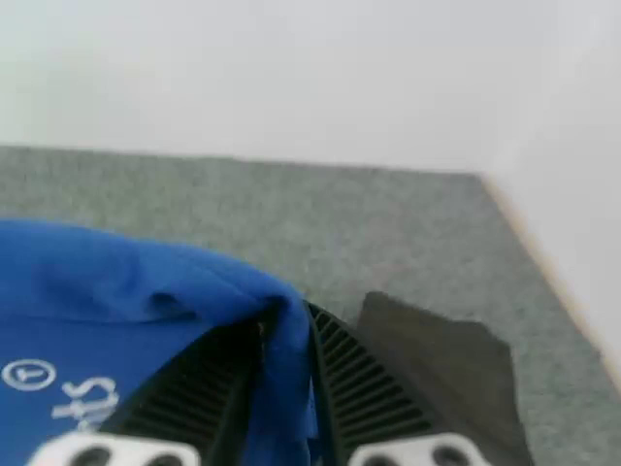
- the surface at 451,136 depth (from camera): 59.9 centimeters
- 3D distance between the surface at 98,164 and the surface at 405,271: 36.9 centimeters
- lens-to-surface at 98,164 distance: 50.4 centimeters
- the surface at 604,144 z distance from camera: 49.4 centimeters
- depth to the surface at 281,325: 11.9 centimeters
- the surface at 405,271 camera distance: 48.0 centimeters
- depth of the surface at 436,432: 8.0 centimeters
